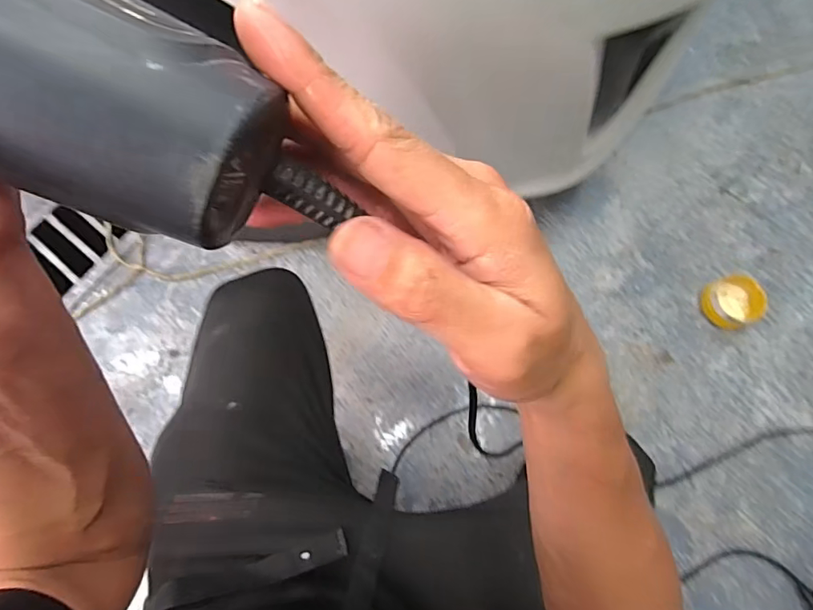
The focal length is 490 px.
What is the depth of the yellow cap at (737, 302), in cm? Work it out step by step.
Opposite edges: (698, 302), (768, 302)
Real span ≈ 11.9 cm
Span in the image = 768 - 698 = 70 px
Depth = focal length * real span / span in the image = 490 * 11.9 / 70 = 83.3 cm
